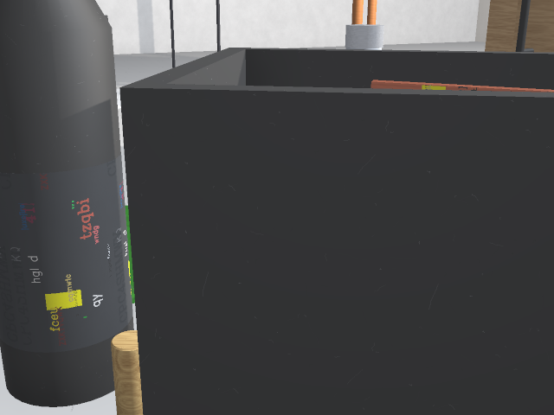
(1) Depth of the cylinder located at (x=126, y=373) from the viewer (cm)?
Solution: 37.1 cm.
(2) Which of the two, the surface at (x=41, y=122) or the surface at (x=366, y=379), is further from the camera?
Solution: The surface at (x=41, y=122).
(3) Of the surface at (x=192, y=79) and the surface at (x=376, y=236), which one is farther from the camera?
Solution: The surface at (x=192, y=79).
(4) Let me know the depth of the surface at (x=209, y=86). [cm]
Solution: 21.7 cm.
(5) How far is the surface at (x=28, y=160) from me, looking through this camera (cm)?
Solution: 34.9 cm.
(6) From the camera's point of view, is the surface at (x=513, y=165) more than 11 cm away?
Solution: Yes.
